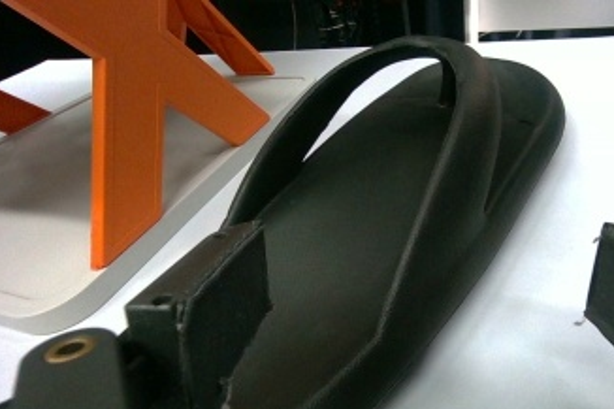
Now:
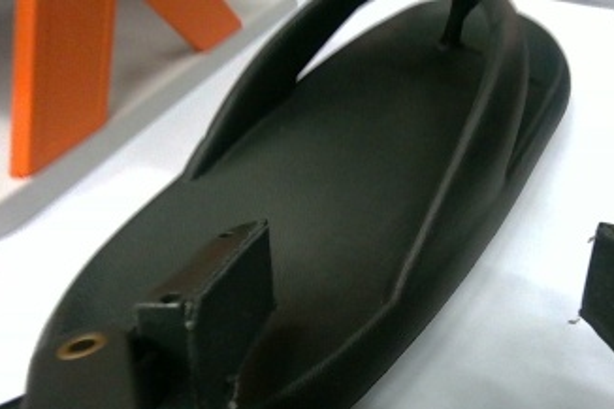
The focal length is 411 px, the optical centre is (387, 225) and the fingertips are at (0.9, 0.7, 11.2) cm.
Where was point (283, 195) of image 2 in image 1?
[292, 257]
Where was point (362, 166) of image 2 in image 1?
[361, 223]
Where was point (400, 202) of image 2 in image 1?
[393, 251]
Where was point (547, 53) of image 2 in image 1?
[538, 93]
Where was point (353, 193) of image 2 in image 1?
[352, 248]
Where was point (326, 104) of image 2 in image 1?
[332, 174]
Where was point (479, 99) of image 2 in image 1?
[445, 145]
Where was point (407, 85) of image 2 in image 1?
[406, 146]
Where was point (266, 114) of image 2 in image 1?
[281, 188]
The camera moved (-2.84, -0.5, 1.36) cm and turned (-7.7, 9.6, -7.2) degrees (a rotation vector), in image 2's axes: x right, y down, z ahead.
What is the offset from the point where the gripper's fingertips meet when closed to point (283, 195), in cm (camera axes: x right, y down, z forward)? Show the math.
Match in image 1: (292, 257)
Lens distortion: small
Corrected for the turn = (292, 257) rotated by (7.7, -9.6, 7.2) degrees = (216, 185)
Shift in x = 216 − 283 = -67 px
Pixels from centre = 216 − 387 = -171 px
Depth = (focal length × move right − pixels from centre × move ahead) / shift = (411 × (-2.84) − (-171) × 1.36) / (-67) = (-1167.24 − (-232.56)) / (-67) = -934.68 / (-67) = 14.0 cm
Right of the camera = (x − centre x) × depth / focal length = (283 − 387) × 14.0 / 411 = -3.5 cm
Down from the camera = (y − centre y) × depth / focal length = (195 − 225) × 14.0 / 411 = -1.0 cm
From the fingertips = (right, down, depth) − fingertips = (-3.5, -1.0, 14.0) − (0.9, 0.7, 11.2) = (-4.4, -1.7, 2.8) cm
Between the fingers? no
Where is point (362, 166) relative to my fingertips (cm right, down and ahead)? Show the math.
Match in image 1: (361, 223)
Lens distortion: small
Corrected for the turn = (361, 223) rotated by (7.7, -9.6, 7.2) degrees = (294, 159)
Shift in x = 294 − 362 = -68 px
Pixels from centre = 294 − 387 = -93 px
Depth = (focal length × move right − pixels from centre × move ahead) / shift = (411 × (-2.84) − (-93) × 1.36) / (-68) = (-1167.24 − (-126.48)) / (-68) = -1040.76 / (-68) = 15.3 cm
Right of the camera = (x − centre x) × depth / focal length = (362 − 387) × 15.3 / 411 = -0.9 cm
Down from the camera = (y − centre y) × depth / focal length = (166 − 225) × 15.3 / 411 = -2.2 cm
From the fingertips = (right, down, depth) − fingertips = (-0.9, -2.2, 15.3) − (0.9, 0.7, 11.2) = (-1.8, -2.9, 4.1) cm
Between the fingers? no
